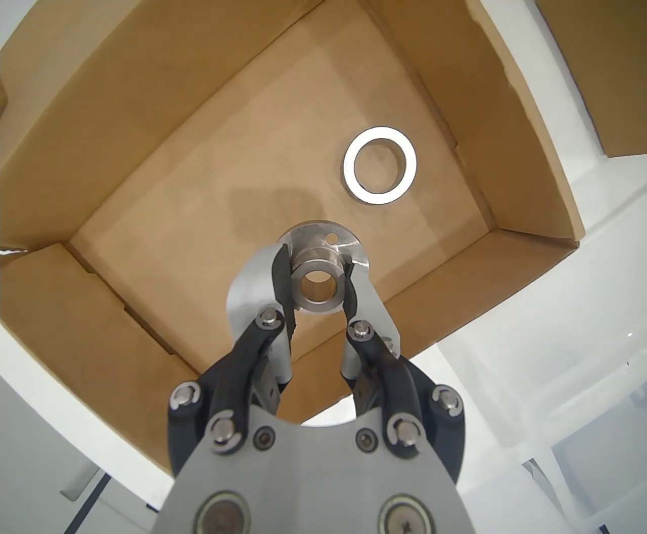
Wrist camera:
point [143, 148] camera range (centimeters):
16.4
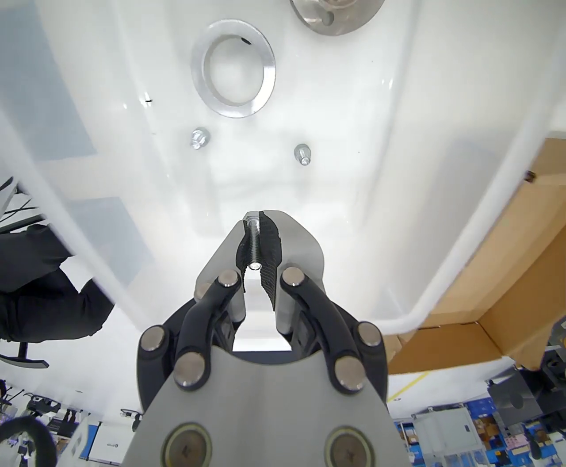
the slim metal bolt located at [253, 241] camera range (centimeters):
12.4
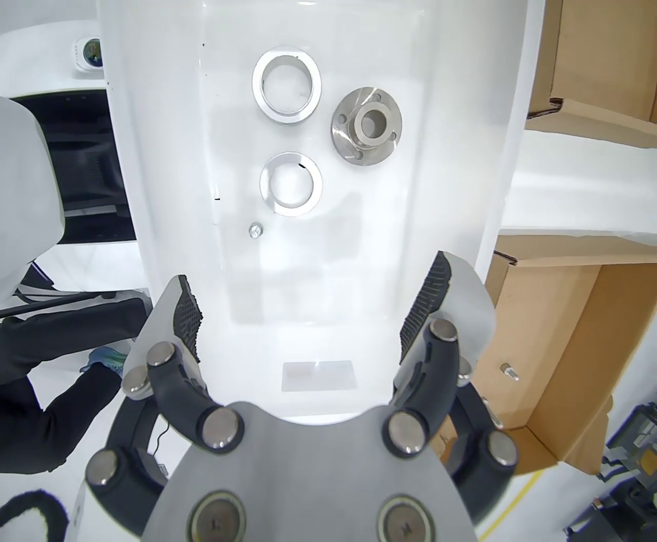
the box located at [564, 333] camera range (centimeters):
29.9
